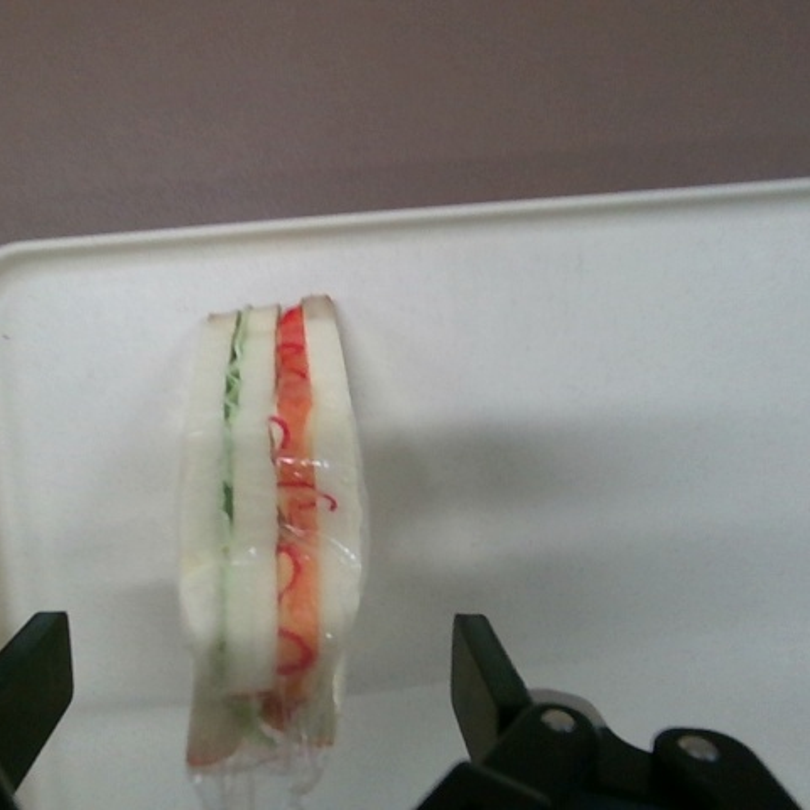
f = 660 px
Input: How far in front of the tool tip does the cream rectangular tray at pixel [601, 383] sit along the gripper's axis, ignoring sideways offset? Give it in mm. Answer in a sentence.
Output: The forward offset of the cream rectangular tray at pixel [601, 383] from the gripper's fingertips along the gripper's pointing direction is 95 millimeters.
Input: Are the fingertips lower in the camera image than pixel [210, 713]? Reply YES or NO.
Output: NO.
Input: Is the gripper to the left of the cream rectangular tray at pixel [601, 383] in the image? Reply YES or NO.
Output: YES
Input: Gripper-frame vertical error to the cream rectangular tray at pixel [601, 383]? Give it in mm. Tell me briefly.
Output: Move 49 millimeters up.
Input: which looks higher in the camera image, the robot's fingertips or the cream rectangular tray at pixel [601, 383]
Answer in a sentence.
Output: The cream rectangular tray at pixel [601, 383] is higher in the camera image.
